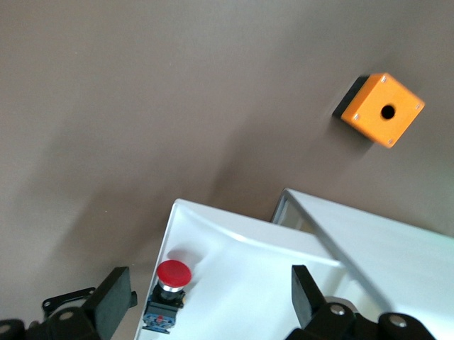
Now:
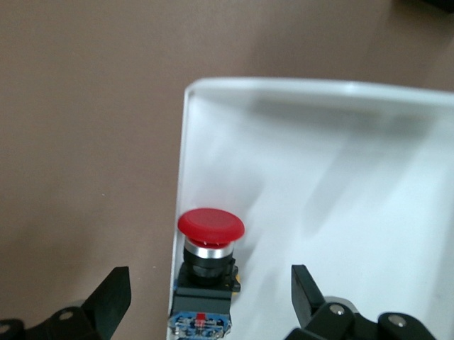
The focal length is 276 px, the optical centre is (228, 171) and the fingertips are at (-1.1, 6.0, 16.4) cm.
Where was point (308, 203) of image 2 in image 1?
[231, 265]
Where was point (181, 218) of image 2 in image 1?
[159, 266]
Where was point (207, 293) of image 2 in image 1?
[165, 307]
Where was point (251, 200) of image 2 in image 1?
[199, 259]
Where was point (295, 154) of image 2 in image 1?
[228, 239]
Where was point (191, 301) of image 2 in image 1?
[156, 309]
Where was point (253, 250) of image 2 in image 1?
[196, 284]
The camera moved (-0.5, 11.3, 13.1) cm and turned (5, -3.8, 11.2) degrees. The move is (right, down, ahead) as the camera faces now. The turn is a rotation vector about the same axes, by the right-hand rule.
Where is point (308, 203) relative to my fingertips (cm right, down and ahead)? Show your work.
Same point in image 1: (231, 265)
Lens distortion: small
Without the rotation = (231, 265) rotated by (-5, 3.8, -11.2) degrees = (271, 289)
Shift in y = 289 − 203 = 86 px
Pixels from centre = 289 − 171 = 118 px
Depth = (focal length × move down − pixels from centre × move ahead) / shift = (276 × 11.3 − 118 × 13.1) / 86 = (3118.8 − 1545.8) / 86 = 1573 / 86 = 18.3 cm
Right of the camera = (x − centre x) × depth / focal length = (308 − 228) × 18.3 / 276 = 5.3 cm
Down from the camera = (y − centre y) × depth / focal length = (203 − 171) × 18.3 / 276 = 2.1 cm
From the fingertips = (right, down, depth) − fingertips = (5.3, 2.1, 18.3) − (-1.1, 6.0, 16.4) = (6.4, -3.9, 1.9) cm
If I closed now, would that point be between the fingertips? no
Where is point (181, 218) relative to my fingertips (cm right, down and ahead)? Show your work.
Same point in image 1: (159, 266)
Lens distortion: small
Without the rotation = (159, 266) rotated by (-5, 3.8, -11.2) degrees = (198, 303)
Shift in y = 303 − 218 = 85 px
Pixels from centre = 303 − 171 = 132 px
Depth = (focal length × move down − pixels from centre × move ahead) / shift = (276 × 11.3 − 132 × 13.1) / 85 = (3118.8 − 1729.2) / 85 = 1389.6 / 85 = 16.3 cm
Right of the camera = (x − centre x) × depth / focal length = (181 − 228) × 16.3 / 276 = -2.8 cm
Down from the camera = (y − centre y) × depth / focal length = (218 − 171) × 16.3 / 276 = 2.8 cm
From the fingertips = (right, down, depth) − fingertips = (-2.8, 2.8, 16.3) − (-1.1, 6.0, 16.4) = (-1.7, -3.2, -0.1) cm
If I closed now, would that point be between the fingertips? no
